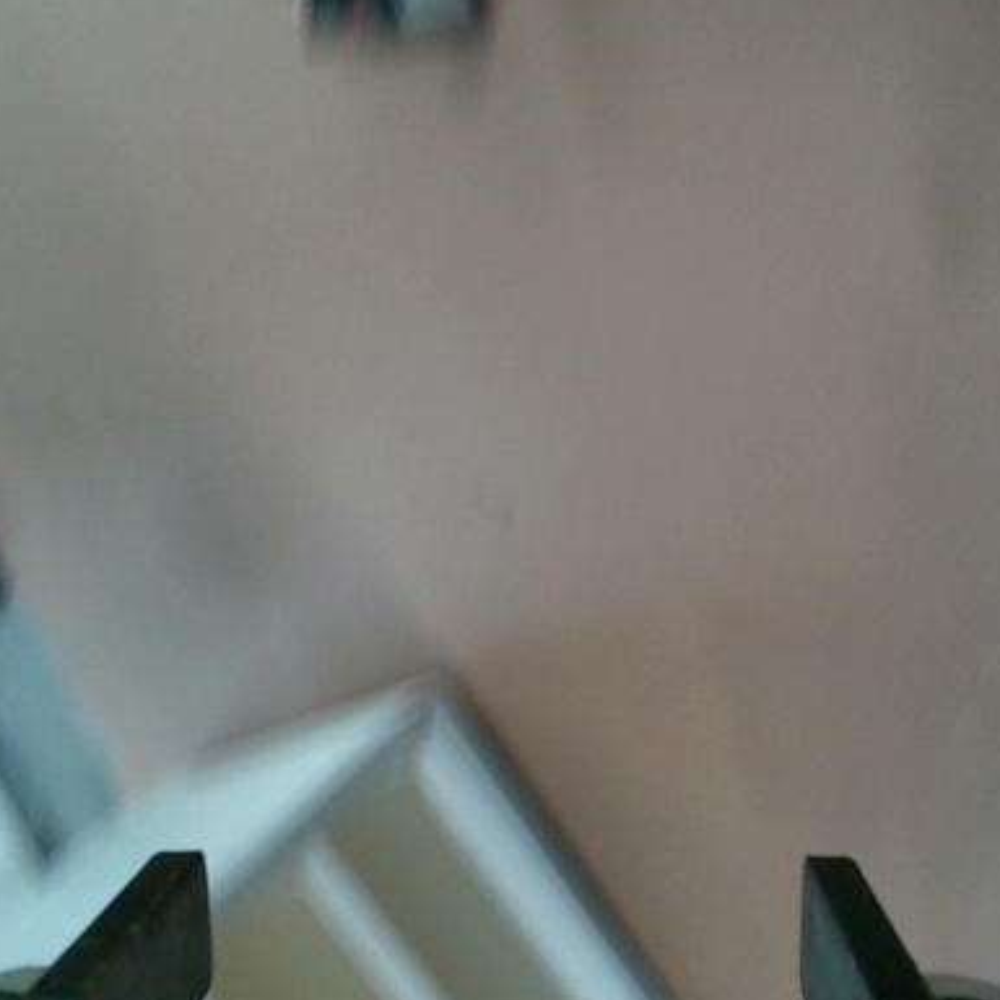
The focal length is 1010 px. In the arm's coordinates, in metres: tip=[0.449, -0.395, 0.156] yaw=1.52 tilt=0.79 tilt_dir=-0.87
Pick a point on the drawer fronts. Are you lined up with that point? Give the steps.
Drawer fronts: pixel (380, 933)
Going straight down, the gripper lands at: (880, 484)
Gap right in the image: about -0.134 m
Gap up in the image: about -0.205 m
Image right, in the arm's axes = (cos(yaw), sin(yaw)) = (cos(1.52), sin(1.52)) = (0.051, 0.999)
Image up, in the arm's axes = (-sin(yaw), cos(yaw)) = (-0.999, 0.051)
Move = gap right * image right + gap up * image up = -0.134 * (0.051, 0.999) + (-0.205) * (-0.999, 0.051) = (0.198, -0.144) m
New position = tip + move = (0.449, -0.395) + (0.198, -0.144) = (0.647, -0.539) m
Length of the move = sqrt(0.198^2 + (-0.144)^2) = 0.245 m
Lined up (within 0.02 m)? 0.245 >= 0.02, so no
